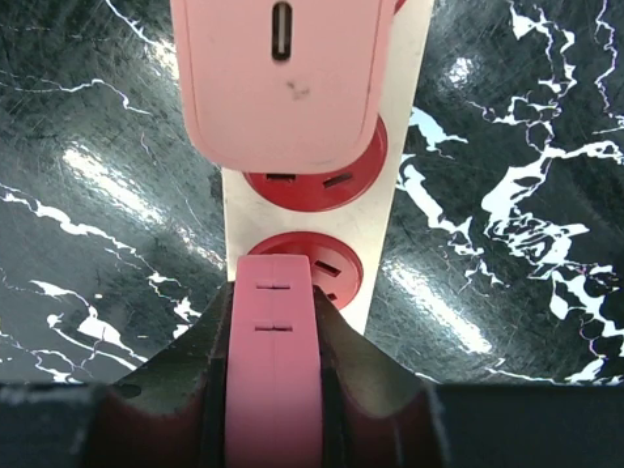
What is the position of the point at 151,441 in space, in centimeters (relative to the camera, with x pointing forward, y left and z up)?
(5.3, 1.7, -2.2)

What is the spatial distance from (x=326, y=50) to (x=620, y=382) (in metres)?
0.252

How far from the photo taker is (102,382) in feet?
0.798

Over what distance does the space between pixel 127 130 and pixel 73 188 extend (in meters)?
0.032

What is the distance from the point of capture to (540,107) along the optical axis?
0.154 metres

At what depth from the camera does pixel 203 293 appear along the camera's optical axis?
204 mm

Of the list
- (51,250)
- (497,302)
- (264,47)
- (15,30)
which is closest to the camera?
(264,47)

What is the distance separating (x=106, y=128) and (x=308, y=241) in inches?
2.82

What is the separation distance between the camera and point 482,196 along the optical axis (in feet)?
0.573

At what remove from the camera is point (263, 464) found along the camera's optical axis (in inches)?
3.28

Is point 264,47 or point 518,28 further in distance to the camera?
point 518,28

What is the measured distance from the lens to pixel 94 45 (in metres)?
0.136

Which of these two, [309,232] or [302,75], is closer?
[302,75]

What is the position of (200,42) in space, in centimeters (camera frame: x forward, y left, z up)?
(6.4, 1.4, 2.4)

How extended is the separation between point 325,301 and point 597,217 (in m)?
0.111

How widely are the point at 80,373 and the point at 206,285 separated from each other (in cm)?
9.1

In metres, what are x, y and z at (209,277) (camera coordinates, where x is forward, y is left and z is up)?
(0.197, 0.040, -0.017)

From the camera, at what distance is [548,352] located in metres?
0.234

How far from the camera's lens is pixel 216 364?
0.309ft

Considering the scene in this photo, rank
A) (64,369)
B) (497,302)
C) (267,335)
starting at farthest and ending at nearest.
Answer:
(64,369), (497,302), (267,335)

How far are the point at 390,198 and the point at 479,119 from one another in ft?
0.138

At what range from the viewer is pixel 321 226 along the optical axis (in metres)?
0.143

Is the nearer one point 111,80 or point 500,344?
point 111,80
